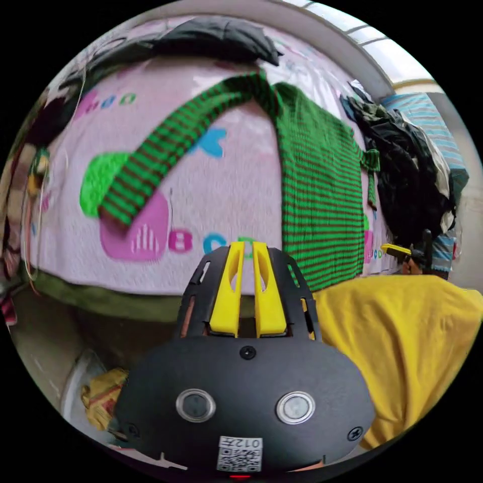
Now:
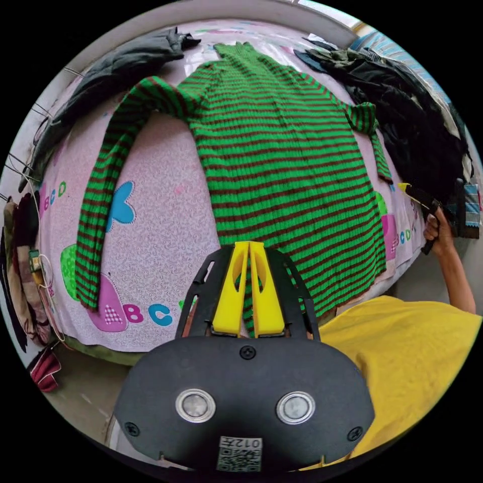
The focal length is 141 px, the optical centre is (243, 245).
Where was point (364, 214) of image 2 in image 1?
[356, 226]
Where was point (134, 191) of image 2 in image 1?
[227, 137]
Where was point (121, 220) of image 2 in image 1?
[209, 152]
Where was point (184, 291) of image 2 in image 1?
[244, 230]
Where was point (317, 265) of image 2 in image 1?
[326, 245]
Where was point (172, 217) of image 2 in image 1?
[254, 170]
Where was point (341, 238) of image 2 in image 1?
[341, 235]
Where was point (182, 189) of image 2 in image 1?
[264, 157]
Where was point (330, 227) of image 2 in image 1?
[336, 225]
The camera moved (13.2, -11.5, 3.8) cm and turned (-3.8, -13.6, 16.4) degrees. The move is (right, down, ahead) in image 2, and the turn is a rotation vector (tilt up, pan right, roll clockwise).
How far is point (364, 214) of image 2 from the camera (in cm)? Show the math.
Same point in image 1: (356, 226)
Lens distortion: too large to triangulate
Depth by eye ≈ 20.6 cm
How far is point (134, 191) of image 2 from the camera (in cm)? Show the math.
Same point in image 1: (227, 137)
Lens distortion: too large to triangulate
Depth by eye ≈ 16.8 cm
